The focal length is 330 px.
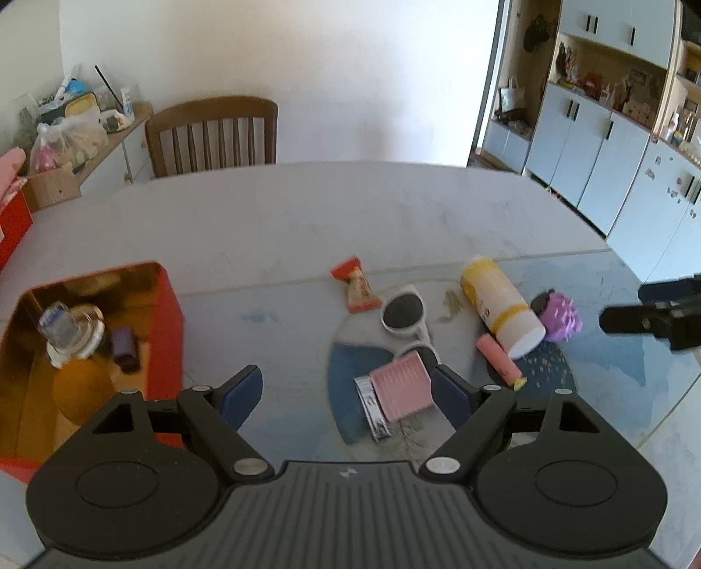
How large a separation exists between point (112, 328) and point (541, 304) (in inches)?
16.95

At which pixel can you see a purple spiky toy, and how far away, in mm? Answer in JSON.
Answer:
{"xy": [561, 315], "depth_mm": 271}

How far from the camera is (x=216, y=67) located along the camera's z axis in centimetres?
84.3

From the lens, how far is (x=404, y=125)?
1.169 metres

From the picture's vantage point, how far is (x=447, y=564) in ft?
0.112

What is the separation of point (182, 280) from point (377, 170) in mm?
376

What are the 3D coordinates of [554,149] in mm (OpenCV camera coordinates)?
(1565, -1074, 1943)

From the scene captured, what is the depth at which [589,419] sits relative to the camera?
67 mm

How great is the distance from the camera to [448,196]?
0.503 m

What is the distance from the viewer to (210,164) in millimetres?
1032

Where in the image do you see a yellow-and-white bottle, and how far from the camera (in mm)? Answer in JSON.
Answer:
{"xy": [500, 307], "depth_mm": 280}

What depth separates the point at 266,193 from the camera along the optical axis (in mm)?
467

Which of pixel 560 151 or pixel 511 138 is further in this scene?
pixel 511 138

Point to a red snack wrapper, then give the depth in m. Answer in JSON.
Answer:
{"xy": [355, 285], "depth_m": 0.318}

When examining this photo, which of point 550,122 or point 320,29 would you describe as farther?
point 550,122

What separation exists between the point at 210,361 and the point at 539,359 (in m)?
0.311

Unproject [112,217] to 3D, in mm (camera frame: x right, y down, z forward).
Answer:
(-369, -117, 411)

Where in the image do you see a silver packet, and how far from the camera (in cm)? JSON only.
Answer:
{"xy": [373, 407], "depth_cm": 23.6}

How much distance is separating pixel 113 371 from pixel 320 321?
0.669ft

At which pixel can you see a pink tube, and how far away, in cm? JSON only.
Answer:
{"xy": [500, 361], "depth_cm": 26.6}

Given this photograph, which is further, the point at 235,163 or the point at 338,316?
the point at 235,163

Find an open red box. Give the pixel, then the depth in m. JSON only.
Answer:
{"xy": [168, 315], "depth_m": 0.241}

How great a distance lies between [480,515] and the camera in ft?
0.142
